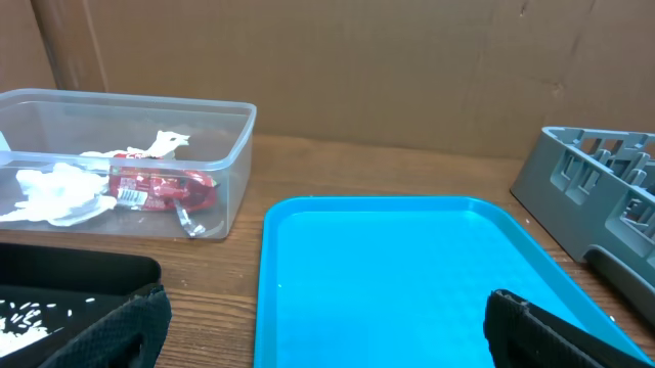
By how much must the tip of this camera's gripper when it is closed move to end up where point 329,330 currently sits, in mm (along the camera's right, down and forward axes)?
(0, 85, 174)

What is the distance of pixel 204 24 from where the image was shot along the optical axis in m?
0.537

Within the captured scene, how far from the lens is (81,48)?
57.7 cm

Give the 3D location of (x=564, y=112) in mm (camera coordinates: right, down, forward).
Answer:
(404, -124, 567)

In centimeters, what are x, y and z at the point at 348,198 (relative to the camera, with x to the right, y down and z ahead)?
(2.3, 1.7, 41.6)

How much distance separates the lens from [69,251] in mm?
268

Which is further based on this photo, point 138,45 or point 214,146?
point 138,45

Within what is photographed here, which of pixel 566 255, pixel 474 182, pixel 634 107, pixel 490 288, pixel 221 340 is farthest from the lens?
pixel 634 107

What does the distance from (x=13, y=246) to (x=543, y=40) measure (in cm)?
69.6

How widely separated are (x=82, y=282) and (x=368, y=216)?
29.2 cm

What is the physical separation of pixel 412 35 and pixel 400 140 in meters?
0.179

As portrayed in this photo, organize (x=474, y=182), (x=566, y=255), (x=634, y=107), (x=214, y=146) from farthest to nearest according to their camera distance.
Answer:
(x=634, y=107), (x=474, y=182), (x=214, y=146), (x=566, y=255)

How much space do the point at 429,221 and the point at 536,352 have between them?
34.6cm

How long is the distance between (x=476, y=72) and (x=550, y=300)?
0.375 m

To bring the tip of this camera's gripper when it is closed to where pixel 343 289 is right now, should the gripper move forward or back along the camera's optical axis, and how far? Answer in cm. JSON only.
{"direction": "forward", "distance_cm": 21.2}

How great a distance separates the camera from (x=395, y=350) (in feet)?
0.848

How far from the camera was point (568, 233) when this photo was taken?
392 millimetres

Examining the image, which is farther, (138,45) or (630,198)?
(138,45)

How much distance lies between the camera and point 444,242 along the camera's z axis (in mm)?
378

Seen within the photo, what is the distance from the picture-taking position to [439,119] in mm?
586

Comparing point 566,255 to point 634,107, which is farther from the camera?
point 634,107

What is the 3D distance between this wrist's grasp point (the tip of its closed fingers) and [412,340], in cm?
20.6

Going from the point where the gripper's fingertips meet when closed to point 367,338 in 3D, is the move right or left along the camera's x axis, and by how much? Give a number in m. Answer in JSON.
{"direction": "right", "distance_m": 0.032}

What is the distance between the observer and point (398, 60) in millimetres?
543

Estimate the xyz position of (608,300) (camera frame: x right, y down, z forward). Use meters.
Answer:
(0.275, 0.114, 0.325)

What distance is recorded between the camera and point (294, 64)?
558 millimetres

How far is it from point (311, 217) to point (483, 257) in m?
0.197
